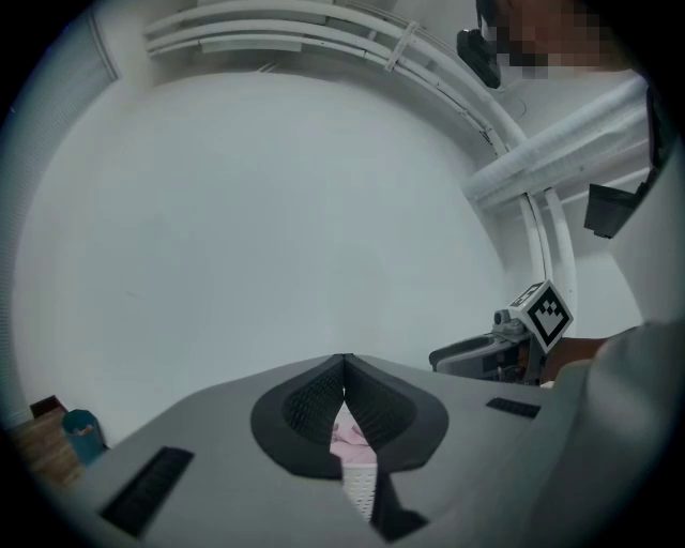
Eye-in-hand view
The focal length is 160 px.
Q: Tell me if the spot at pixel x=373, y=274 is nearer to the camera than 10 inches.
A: No.
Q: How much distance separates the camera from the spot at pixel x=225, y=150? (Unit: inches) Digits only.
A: 18.8
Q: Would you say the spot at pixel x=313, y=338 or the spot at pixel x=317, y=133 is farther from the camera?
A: spot at pixel x=317, y=133
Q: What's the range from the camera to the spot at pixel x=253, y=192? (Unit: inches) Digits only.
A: 19.5
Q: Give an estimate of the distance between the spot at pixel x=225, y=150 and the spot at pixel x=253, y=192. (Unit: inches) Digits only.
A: 10.7
